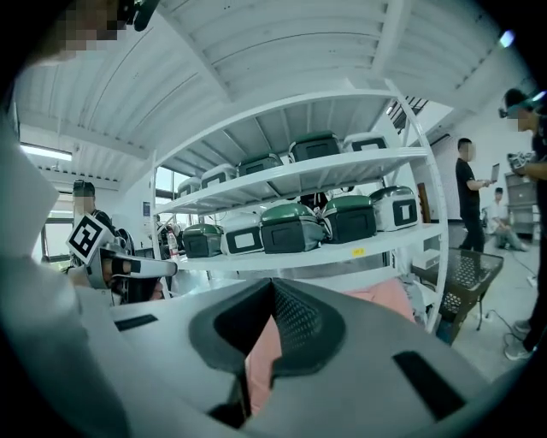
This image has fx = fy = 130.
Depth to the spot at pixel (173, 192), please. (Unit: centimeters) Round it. about 405 centimeters
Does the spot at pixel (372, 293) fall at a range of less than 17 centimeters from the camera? no
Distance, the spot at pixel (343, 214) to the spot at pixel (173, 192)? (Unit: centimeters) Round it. about 545 centimeters
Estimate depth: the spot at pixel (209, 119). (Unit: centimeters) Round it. about 138 centimeters
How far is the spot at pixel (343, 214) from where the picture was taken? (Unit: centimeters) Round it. about 61 centimeters
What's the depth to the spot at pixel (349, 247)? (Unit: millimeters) about 512 millimeters
